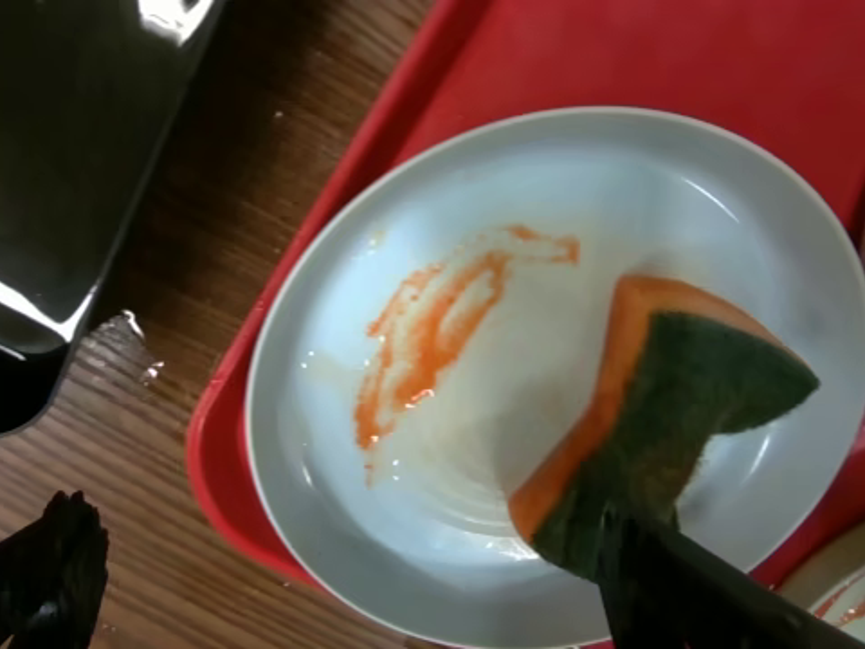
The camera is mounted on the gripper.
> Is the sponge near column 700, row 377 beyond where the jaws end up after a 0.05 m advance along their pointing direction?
yes
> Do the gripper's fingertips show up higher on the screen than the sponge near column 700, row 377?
no
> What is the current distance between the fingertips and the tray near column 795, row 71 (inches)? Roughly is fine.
approximately 7 in
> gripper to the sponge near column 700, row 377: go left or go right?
right
